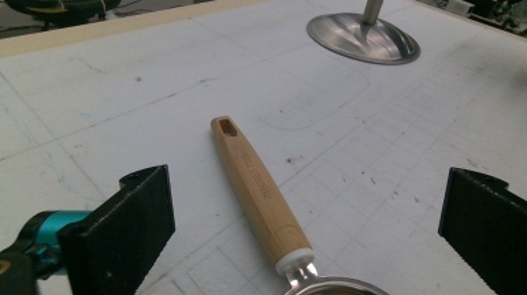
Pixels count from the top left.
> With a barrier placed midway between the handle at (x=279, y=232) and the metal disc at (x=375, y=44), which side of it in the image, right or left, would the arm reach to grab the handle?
left
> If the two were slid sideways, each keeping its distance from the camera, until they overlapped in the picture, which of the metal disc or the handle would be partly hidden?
the metal disc
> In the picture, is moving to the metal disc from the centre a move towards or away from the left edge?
away from
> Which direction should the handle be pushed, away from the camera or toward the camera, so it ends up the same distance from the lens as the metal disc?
away from the camera
